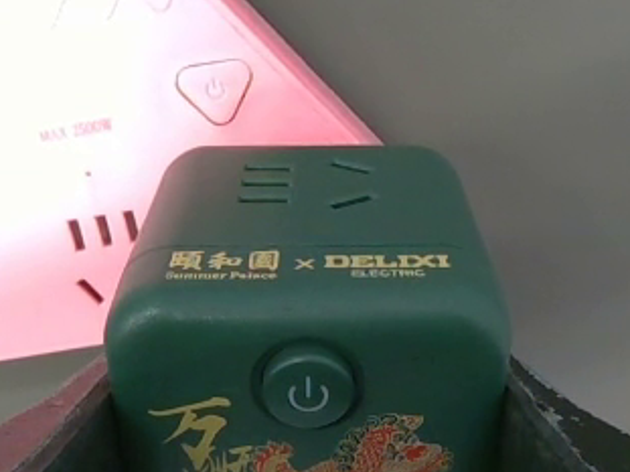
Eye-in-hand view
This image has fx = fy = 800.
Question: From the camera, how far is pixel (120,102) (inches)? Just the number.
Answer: 6.9

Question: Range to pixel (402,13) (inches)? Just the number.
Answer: 8.2

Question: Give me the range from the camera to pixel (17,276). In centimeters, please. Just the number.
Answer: 18.3

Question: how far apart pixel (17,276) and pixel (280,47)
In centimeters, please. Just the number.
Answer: 8.0

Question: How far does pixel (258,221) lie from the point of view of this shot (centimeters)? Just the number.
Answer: 12.5

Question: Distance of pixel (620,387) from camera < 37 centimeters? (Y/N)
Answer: Y

